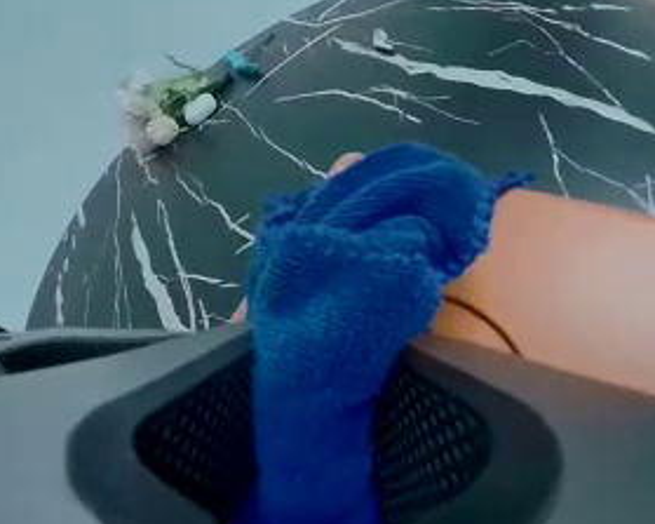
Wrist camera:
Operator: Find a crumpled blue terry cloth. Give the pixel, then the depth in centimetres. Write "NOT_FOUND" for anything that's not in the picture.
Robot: (346, 269), 8.2 cm
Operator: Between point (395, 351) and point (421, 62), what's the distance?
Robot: 30.4 cm
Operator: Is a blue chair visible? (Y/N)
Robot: N
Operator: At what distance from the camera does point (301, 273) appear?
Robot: 8.8 cm
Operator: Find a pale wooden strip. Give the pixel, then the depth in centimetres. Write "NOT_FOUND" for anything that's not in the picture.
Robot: NOT_FOUND
